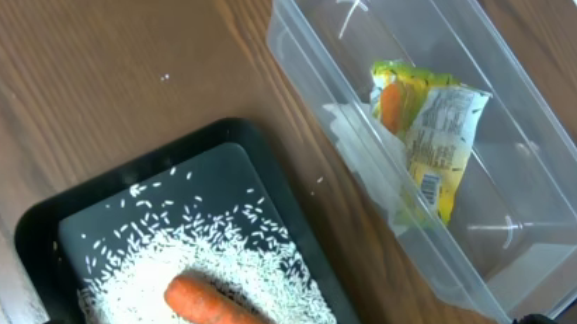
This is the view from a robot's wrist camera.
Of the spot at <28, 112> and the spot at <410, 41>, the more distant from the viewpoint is the spot at <410, 41>.
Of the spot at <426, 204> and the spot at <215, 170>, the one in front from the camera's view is the spot at <426, 204>.
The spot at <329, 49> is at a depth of 427 mm.
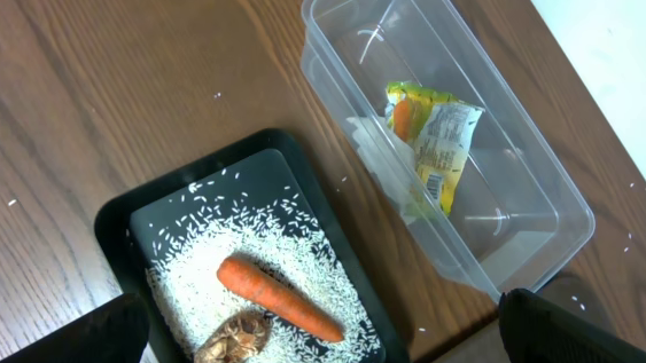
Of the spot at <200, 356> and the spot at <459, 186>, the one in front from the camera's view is the spot at <200, 356>.
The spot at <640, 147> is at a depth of 471 mm.
